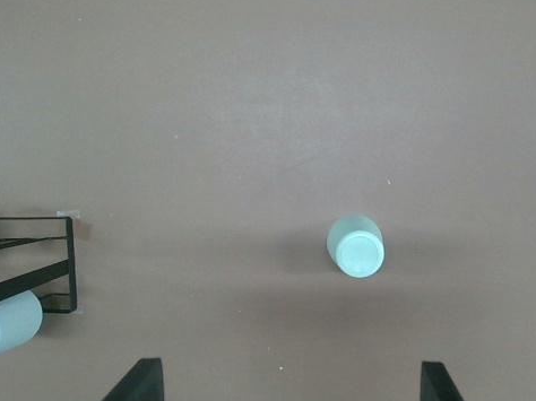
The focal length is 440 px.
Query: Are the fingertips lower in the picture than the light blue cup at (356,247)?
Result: yes
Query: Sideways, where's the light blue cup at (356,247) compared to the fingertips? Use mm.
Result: right 50
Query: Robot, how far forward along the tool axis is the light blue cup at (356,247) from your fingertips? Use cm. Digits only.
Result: 34.1
